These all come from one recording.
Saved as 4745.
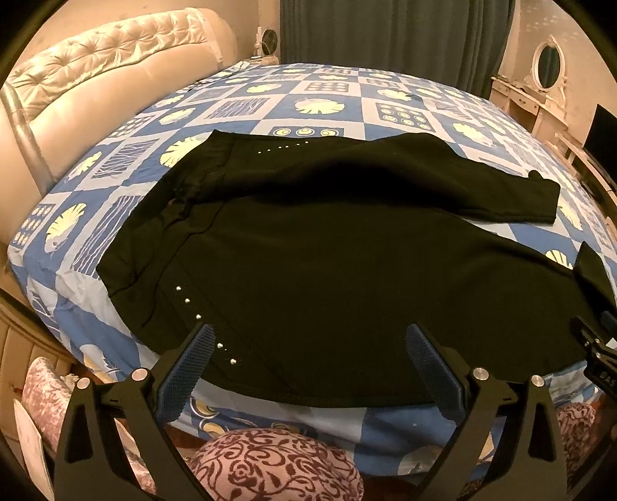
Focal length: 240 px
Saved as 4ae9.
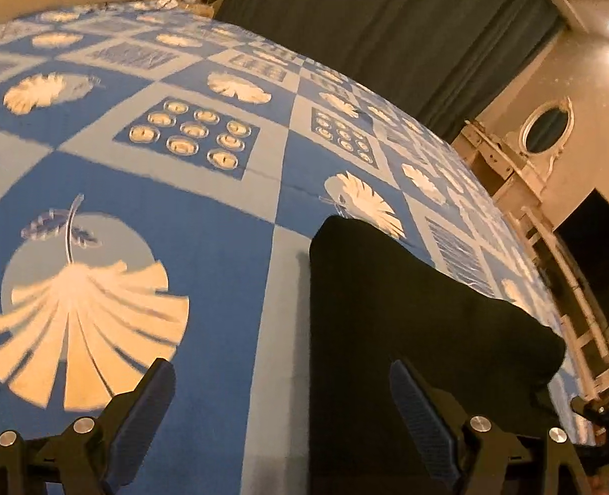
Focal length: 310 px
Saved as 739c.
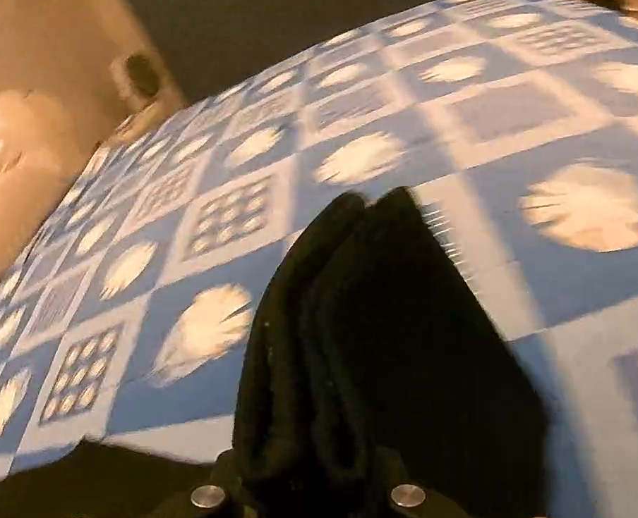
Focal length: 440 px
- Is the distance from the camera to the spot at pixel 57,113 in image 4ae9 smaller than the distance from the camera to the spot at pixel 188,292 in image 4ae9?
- No
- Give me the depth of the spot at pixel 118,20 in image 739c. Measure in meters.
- 2.655 m
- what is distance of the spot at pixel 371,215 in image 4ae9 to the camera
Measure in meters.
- 0.397 m
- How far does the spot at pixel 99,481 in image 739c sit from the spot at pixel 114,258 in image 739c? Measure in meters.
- 0.526 m
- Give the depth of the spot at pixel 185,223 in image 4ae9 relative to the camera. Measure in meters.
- 0.225 m
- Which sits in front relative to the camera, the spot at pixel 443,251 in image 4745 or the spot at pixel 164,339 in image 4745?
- The spot at pixel 164,339 in image 4745
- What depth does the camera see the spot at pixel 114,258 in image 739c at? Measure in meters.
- 0.803 m
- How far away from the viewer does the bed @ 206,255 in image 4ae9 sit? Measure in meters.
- 0.215 m
